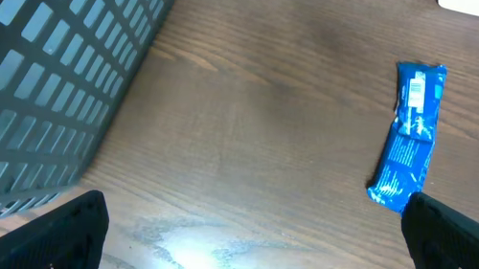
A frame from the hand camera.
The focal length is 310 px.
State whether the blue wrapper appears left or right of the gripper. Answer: right
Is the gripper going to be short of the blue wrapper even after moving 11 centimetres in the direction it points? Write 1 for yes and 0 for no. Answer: 1
